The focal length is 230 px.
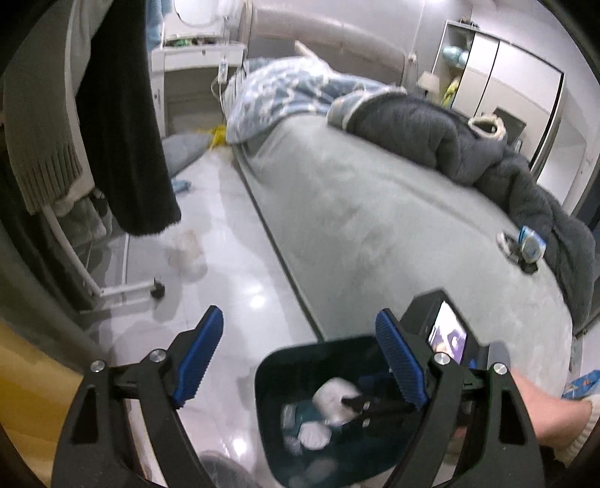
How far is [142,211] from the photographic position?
34.0cm

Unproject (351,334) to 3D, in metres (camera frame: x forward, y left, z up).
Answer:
(0.398, -0.099, -0.159)

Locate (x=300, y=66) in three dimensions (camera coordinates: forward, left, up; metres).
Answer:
(0.780, -0.011, 0.799)

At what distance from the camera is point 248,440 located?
0.39 meters

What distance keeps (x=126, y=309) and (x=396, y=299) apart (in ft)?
2.28

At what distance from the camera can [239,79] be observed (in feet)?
3.29

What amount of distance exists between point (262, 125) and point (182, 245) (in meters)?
0.49

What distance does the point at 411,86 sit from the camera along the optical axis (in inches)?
67.63

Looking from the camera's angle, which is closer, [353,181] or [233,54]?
[353,181]

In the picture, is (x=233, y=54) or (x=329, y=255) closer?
(x=329, y=255)

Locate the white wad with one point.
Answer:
[332,394]

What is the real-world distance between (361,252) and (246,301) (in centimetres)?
41.0

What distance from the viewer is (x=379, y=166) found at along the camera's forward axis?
401 mm

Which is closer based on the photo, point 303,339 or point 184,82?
point 303,339

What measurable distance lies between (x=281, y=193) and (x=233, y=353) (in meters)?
0.44

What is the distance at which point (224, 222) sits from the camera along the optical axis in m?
0.85

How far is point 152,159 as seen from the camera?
304 mm

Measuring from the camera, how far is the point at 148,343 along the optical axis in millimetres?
488

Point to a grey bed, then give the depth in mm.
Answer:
[375, 225], 339 mm
